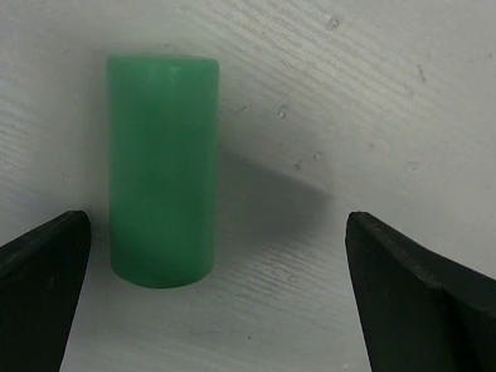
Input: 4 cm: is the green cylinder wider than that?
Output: No.
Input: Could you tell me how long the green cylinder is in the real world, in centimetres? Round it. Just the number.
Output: 6
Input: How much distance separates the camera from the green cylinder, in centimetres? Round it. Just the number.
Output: 13
